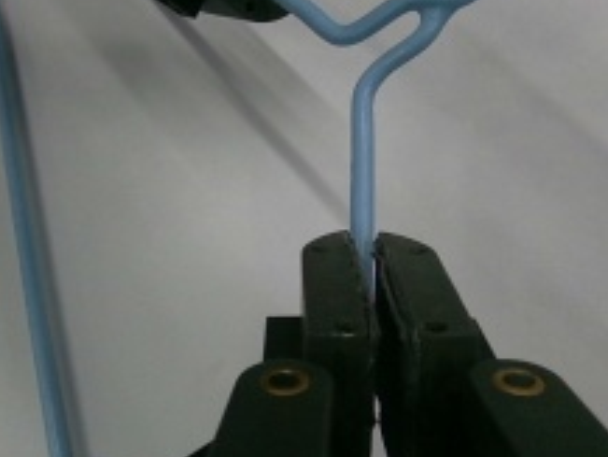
- What distance separates point [298, 231] from the camera? (Unit: inches) Round it.
= 6
- For this image, determine the depth of point [396, 315]. (Unit: inches) Round it.
= 3
- Please compute the straight-line distance between point [494, 152] and point [396, 315]. (Unit: inches) Round it.
= 4
- At what distance from the camera does point [446, 60] appear? (Unit: inches) Round it.
= 7
- camera to point [155, 335] distance pls
(Unit: inches) Round it.
= 6
- Not the pixel distance, the real one: how far is point [155, 335] from point [446, 60]? (Unit: inches) Round it.
= 4
